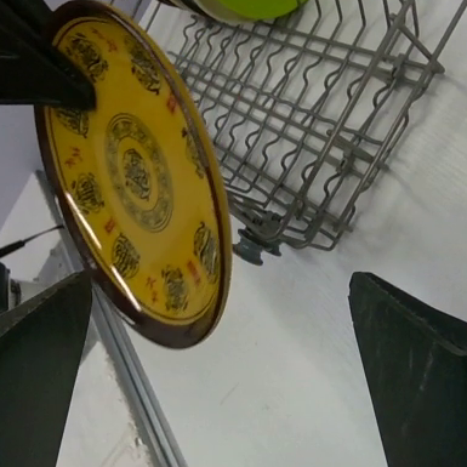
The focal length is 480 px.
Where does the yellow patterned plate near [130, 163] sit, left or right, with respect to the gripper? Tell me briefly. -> My answer: left.
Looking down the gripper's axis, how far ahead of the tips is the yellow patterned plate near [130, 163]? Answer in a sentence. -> That'd be 8.1 centimeters.
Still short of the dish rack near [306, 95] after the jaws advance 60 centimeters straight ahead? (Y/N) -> N
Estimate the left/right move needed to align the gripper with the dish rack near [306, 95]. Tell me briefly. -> Probably 8.4 centimeters right.
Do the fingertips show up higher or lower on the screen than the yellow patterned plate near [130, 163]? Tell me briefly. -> In the image, the fingertips appear lower than the yellow patterned plate near [130, 163].
